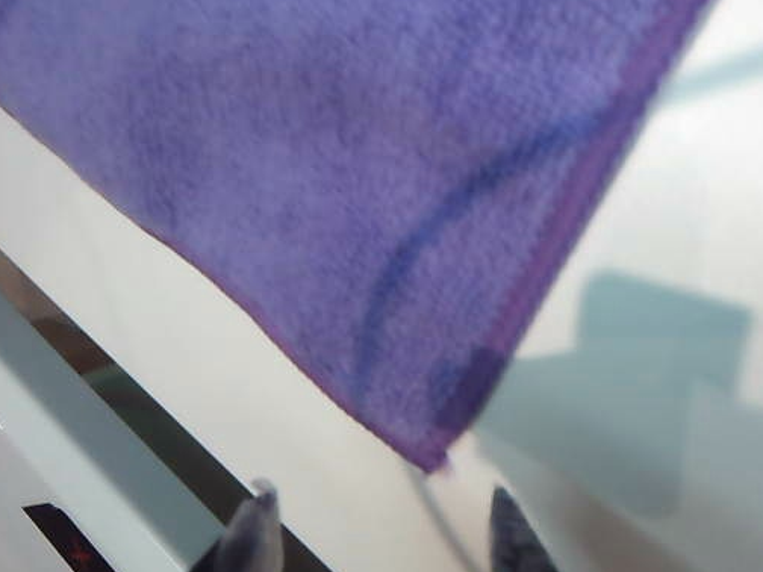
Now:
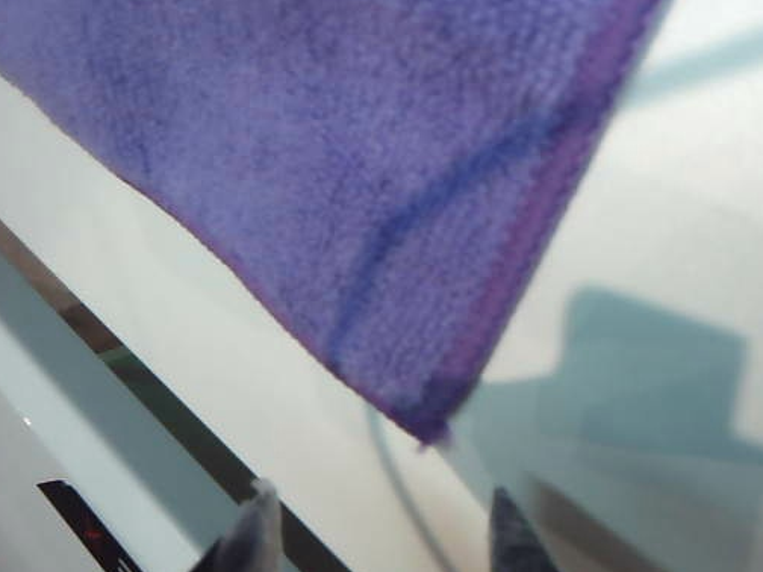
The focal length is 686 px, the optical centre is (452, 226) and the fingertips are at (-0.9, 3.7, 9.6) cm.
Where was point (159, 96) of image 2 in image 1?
[193, 164]
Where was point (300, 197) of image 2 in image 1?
[322, 257]
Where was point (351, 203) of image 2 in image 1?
[370, 266]
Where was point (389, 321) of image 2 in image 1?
[400, 366]
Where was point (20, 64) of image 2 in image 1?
[58, 130]
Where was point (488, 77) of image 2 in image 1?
[496, 173]
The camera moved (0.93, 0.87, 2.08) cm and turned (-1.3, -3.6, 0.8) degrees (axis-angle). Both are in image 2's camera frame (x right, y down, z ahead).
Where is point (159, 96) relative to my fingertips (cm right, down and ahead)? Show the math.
Match in image 1: (193, 164)
Lens distortion: small
Corrected for the turn = (193, 164) rotated by (1.3, 3.6, -0.8) degrees = (240, 153)
Disparity in x = 240 − 159 = 81 px
Pixels from centre = 240 − 452 = -212 px
Depth = (focal length × move right − pixels from centre × move ahead) ÷ disparity = (686 × 0.93 − (-212) × 2.08) ÷ 81 = (637.98 − (-440.96)) ÷ 81 = 1078.94 ÷ 81 = 13.3 cm
Right of the camera = (x − centre x) × depth ÷ focal length = (159 − 452) × 13.3 ÷ 686 = -5.7 cm
Down from the camera = (y − centre y) × depth ÷ focal length = (96 − 226) × 13.3 ÷ 686 = -2.5 cm
Offset = (right, down, depth) − fingertips = (-5.7, -2.5, 13.3) − (-0.9, 3.7, 9.6) = (-4.8, -6.2, 3.7) cm
If I closed now, would that point be between the fingertips? no
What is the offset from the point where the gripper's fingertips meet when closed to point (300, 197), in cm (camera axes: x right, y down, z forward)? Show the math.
Match in image 1: (322, 257)
Lens distortion: small
Corrected for the turn = (322, 257) rotated by (1.3, 3.6, -0.8) degrees = (367, 243)
Disparity in x = 367 − 300 = 67 px
Pixels from centre = 367 − 452 = -85 px
Depth = (focal length × move right − pixels from centre × move ahead) ÷ disparity = (686 × 0.93 − (-85) × 2.08) ÷ 67 = (637.98 − (-176.8)) ÷ 67 = 814.78 ÷ 67 = 12.2 cm
Right of the camera = (x − centre x) × depth ÷ focal length = (300 − 452) × 12.2 ÷ 686 = -2.7 cm
Down from the camera = (y − centre y) × depth ÷ focal length = (197 − 226) × 12.2 ÷ 686 = -0.5 cm
Offset = (right, down, depth) − fingertips = (-2.7, -0.5, 12.2) − (-0.9, 3.7, 9.6) = (-1.8, -4.2, 2.6) cm
If I closed now, would that point be between the fingertips? no
